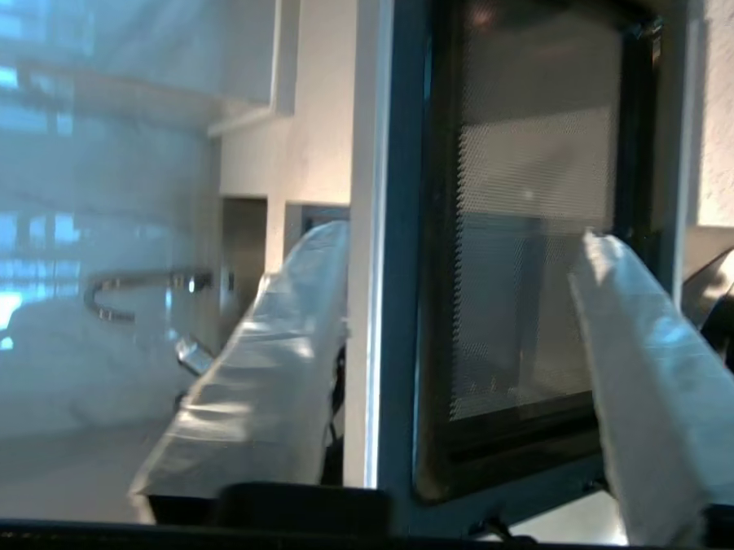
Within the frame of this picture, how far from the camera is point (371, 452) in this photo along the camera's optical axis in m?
0.252

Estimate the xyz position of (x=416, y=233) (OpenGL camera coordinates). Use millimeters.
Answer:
(25, 21, -256)

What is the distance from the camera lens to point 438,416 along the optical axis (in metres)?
0.272

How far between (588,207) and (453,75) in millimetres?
151

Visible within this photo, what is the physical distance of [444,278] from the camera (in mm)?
268

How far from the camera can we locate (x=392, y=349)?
253 millimetres

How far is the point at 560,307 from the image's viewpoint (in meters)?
0.340

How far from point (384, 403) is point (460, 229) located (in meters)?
0.103

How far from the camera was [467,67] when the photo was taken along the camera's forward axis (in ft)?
0.927

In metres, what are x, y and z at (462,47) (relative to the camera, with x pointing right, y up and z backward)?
(0.052, 0.123, -0.278)

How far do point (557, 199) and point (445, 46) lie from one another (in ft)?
0.425

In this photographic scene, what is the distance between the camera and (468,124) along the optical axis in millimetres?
286

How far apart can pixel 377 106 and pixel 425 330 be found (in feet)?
0.363

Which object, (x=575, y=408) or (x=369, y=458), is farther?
(x=575, y=408)

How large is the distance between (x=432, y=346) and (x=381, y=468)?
0.064 meters

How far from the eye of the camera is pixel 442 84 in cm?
26.0

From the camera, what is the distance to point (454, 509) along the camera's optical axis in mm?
279

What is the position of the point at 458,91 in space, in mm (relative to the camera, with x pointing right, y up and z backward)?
(49, 98, -273)

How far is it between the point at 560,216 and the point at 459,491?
0.185 m
